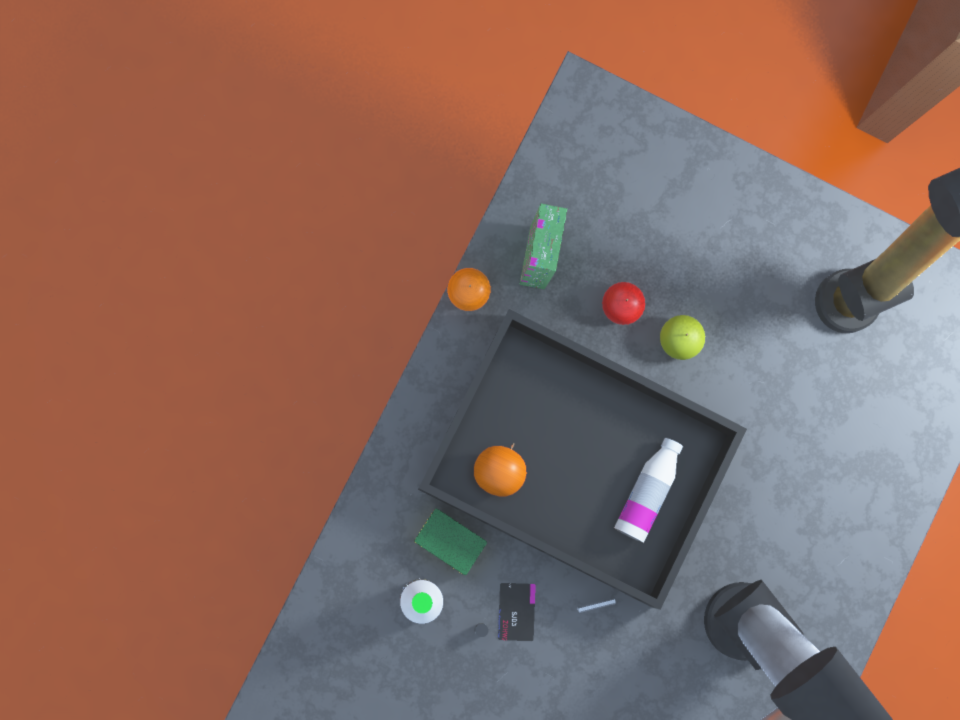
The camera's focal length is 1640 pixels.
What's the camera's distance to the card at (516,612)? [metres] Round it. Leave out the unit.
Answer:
2.5
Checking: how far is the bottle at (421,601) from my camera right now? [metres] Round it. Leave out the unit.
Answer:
2.4
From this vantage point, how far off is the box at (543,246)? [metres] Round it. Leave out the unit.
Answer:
2.4
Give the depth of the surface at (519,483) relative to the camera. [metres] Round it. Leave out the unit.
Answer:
2.4
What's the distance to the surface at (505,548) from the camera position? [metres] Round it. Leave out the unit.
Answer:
2.5
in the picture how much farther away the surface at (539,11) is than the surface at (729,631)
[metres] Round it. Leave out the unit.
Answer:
0.9
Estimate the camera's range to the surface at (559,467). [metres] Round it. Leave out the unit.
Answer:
2.5
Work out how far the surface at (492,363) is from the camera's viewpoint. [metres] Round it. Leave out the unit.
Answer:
2.5
